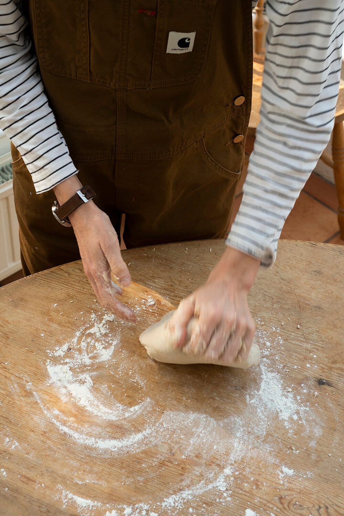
1. Determine the length of the wristwatch near <72, 205>.
A: 21 cm
B: 7 cm
C: 12 cm
B
2. What is the depth value of the wristwatch near <72, 205>?
A: 415 cm
B: 96 cm
C: 199 cm
B
